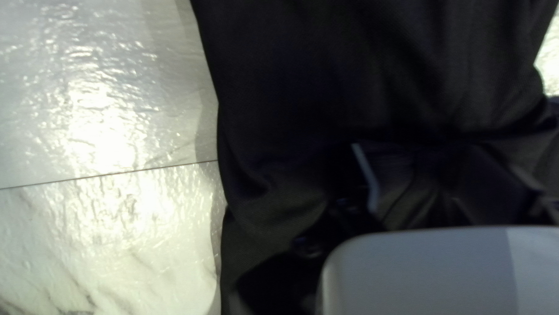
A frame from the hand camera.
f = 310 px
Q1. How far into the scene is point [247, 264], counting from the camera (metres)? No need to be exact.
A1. Along the camera's viewing axis, point [247, 264] is 0.17 m out.

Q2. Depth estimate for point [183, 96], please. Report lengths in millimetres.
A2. Along the camera's viewing axis, point [183, 96] is 136 mm out.

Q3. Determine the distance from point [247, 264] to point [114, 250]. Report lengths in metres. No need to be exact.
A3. The vector from point [247, 264] to point [114, 250] has a length of 0.07 m.

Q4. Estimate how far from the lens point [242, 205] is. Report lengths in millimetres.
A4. Point [242, 205] lies at roughly 144 mm from the camera.

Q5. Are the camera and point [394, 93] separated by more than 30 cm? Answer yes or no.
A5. No.

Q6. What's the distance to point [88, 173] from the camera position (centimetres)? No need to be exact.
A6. Point [88, 173] appears at a camera distance of 14 cm.

